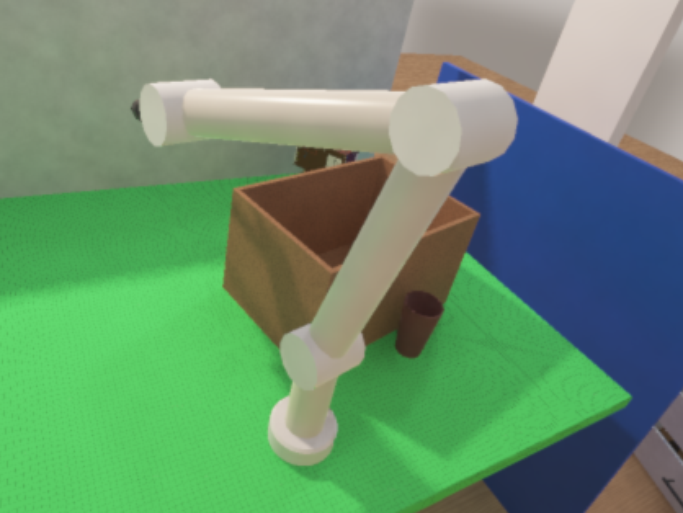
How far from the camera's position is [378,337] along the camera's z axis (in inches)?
38.52

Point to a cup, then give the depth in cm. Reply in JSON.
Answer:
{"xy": [415, 324], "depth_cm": 90.7}

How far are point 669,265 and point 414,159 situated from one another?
2.932 feet

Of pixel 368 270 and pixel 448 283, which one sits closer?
pixel 368 270

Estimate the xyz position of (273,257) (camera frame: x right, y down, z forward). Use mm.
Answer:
(-111, 1, 847)

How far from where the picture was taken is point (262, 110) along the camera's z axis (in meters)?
0.520

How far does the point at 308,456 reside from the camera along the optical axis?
2.409ft

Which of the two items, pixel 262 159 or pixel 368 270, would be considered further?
pixel 262 159

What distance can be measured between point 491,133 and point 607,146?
869 mm

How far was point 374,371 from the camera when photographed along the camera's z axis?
0.918 metres

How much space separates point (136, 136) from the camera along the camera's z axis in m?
1.155

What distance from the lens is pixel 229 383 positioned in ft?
2.734

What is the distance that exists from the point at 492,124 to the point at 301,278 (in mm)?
449

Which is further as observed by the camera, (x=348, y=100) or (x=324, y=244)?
(x=324, y=244)

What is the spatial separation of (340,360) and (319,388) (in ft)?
0.185

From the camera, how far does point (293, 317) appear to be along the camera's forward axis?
0.852 metres

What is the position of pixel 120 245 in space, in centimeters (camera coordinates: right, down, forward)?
(-45.0, -2.2, 104.3)

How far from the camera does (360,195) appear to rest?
113.6cm
